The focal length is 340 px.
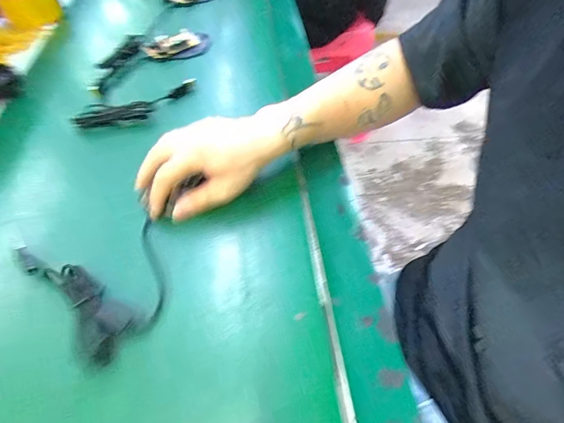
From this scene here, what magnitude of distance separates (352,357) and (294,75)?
680 mm

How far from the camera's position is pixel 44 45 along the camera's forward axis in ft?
2.041

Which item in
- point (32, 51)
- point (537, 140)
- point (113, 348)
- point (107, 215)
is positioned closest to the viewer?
point (537, 140)

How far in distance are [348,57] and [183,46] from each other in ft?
3.039

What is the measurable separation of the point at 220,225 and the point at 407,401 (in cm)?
24.0

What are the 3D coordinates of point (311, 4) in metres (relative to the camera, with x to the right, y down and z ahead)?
(0.105, -0.723, 1.204)

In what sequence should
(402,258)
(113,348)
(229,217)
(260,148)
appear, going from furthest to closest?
(402,258)
(229,217)
(260,148)
(113,348)

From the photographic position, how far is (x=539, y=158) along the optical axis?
0.210 m

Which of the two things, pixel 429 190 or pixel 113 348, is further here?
pixel 429 190

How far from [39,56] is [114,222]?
1.366 ft

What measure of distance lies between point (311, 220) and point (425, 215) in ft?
3.537

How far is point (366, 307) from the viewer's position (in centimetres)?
30.4

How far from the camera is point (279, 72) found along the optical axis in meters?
0.774

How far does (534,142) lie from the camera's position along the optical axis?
0.698 ft

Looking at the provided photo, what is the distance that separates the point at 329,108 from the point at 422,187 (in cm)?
117.3

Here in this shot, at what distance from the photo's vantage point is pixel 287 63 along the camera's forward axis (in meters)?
0.775

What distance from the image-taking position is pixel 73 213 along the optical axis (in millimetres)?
415

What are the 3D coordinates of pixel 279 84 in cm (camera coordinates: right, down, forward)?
(-0.6, -29.2, 78.9)

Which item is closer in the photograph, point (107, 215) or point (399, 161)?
point (107, 215)

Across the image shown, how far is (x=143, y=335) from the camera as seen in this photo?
0.983ft

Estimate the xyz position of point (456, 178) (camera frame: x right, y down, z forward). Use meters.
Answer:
(0.731, -0.140, 1.439)

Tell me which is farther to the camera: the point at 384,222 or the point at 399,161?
the point at 399,161

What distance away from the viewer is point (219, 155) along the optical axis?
341 millimetres
